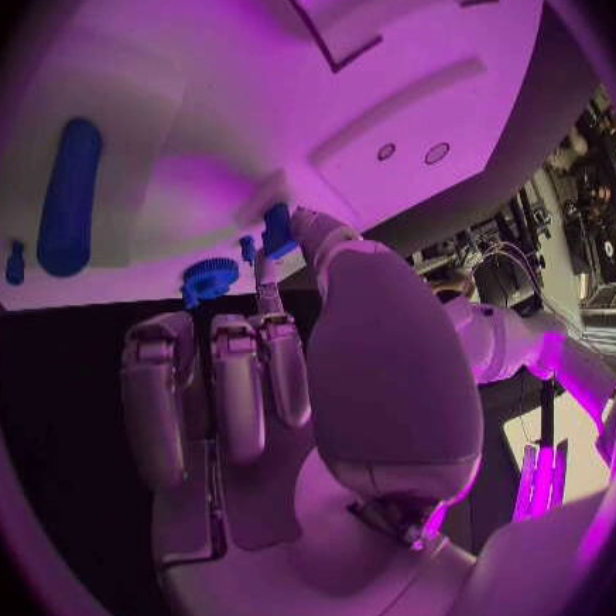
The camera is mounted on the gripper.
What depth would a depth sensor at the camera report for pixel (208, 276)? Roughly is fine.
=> Around 176 mm.
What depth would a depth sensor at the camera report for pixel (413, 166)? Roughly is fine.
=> Around 120 mm.
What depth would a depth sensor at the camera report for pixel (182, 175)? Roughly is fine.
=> Around 78 mm.
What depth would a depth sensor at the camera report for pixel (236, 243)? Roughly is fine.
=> Around 166 mm.
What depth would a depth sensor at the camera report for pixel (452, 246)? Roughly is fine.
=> Around 1066 mm.
